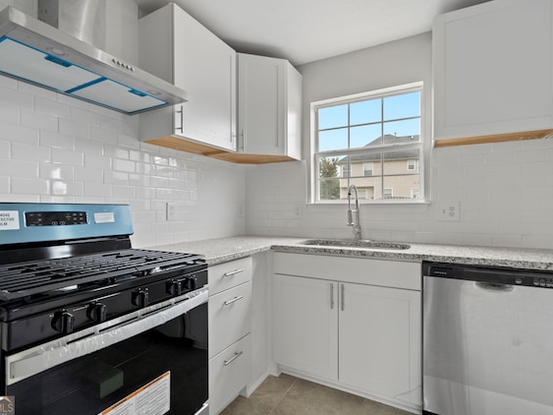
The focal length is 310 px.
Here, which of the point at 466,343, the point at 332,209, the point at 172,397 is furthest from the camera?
the point at 332,209

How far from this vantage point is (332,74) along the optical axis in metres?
2.67

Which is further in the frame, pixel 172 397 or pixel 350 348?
pixel 350 348

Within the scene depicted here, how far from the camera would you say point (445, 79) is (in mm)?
1953

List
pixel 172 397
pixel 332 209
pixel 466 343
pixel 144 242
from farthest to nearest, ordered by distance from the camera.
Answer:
pixel 332 209 > pixel 144 242 > pixel 466 343 > pixel 172 397

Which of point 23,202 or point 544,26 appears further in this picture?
point 544,26

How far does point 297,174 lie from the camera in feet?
9.10

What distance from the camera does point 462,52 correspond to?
191 cm

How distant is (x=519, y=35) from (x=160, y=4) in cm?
209

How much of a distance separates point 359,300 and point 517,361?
77 centimetres

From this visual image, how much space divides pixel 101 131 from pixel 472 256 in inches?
83.3

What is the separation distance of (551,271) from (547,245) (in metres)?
0.65

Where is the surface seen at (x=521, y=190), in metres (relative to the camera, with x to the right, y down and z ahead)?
(1.57, -0.11, 2.06)

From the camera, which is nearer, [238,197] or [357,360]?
[357,360]

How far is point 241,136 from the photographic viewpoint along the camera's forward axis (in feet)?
7.60

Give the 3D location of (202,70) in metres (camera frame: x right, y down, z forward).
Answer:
(-0.47, -0.87, 1.96)

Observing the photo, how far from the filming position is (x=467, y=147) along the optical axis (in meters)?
2.19

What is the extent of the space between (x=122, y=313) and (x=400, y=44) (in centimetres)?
257

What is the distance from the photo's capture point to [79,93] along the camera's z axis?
152 centimetres

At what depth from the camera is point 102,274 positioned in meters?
1.07

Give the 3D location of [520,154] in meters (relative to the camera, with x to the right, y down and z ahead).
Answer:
(1.57, -0.34, 2.06)

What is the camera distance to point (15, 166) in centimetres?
135

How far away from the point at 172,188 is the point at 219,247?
22.2 inches
